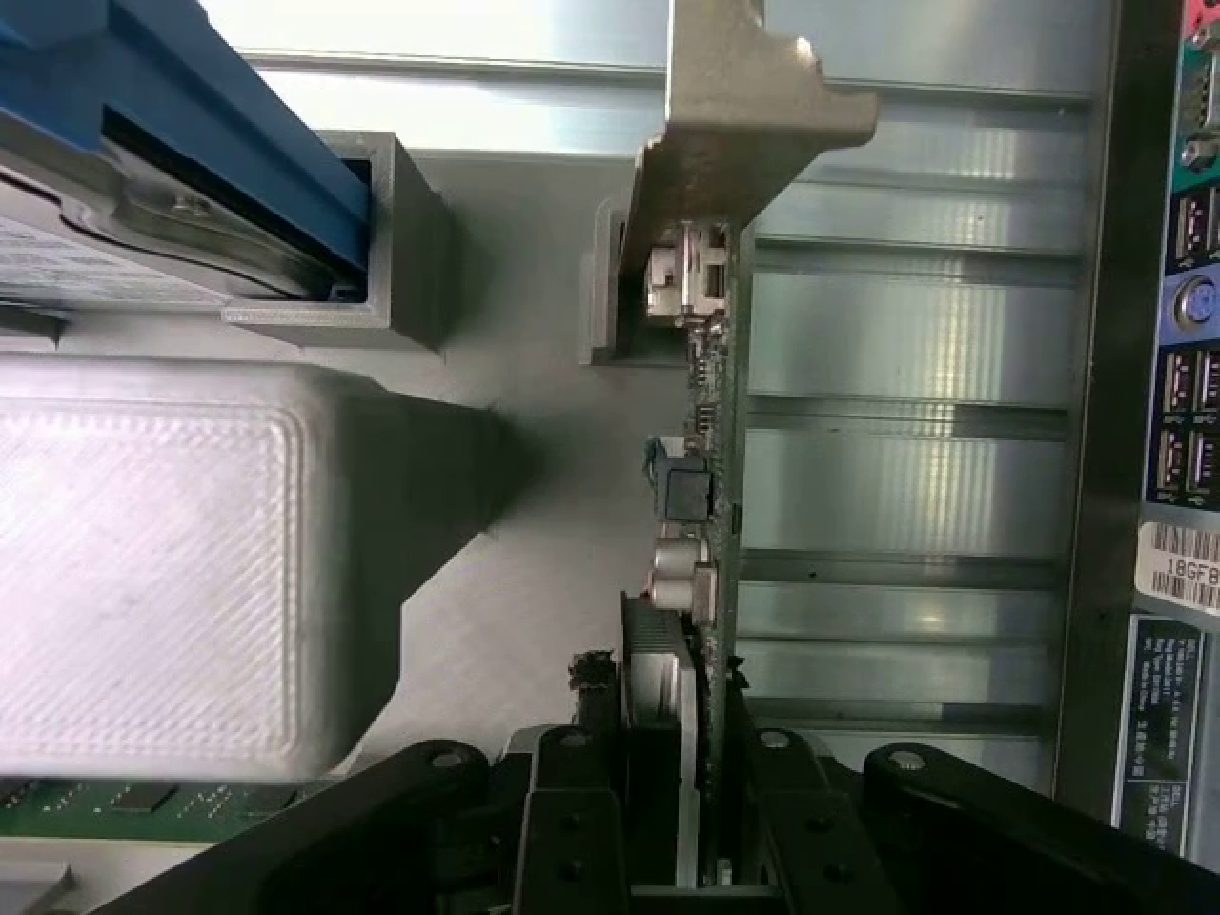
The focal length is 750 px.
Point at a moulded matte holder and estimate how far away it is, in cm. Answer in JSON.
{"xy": [222, 528], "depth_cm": 4.7}
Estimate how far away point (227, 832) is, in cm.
16.7
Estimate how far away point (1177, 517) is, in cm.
16.8
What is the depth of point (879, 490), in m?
0.19
